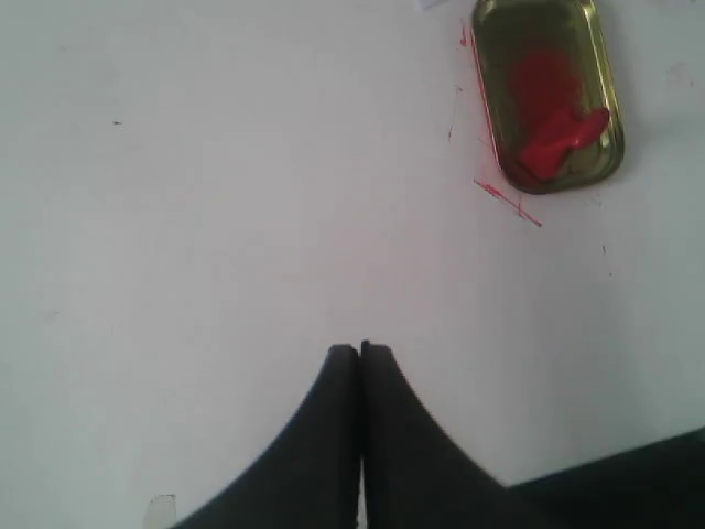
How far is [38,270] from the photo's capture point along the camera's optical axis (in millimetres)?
292

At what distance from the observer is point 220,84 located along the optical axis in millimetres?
315

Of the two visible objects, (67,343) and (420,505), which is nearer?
(420,505)

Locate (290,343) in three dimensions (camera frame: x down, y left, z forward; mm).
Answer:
(58, 34, 307)

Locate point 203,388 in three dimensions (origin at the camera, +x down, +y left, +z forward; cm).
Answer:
(8.1, 8.1, 29.8)

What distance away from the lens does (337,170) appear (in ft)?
1.05

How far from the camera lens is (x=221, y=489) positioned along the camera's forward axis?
29.4cm

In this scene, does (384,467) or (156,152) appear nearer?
(384,467)

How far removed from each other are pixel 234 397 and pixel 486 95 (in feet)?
0.76

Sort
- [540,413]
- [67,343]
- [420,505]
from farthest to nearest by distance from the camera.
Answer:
[540,413]
[67,343]
[420,505]

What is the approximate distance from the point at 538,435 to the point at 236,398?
0.18m

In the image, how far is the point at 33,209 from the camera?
0.966 ft

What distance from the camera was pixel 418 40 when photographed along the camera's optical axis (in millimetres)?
335

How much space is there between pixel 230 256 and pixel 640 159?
26.2cm

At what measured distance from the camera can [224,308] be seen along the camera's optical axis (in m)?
0.30

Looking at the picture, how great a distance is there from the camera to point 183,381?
0.30 meters

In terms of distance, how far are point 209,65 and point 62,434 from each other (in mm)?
216
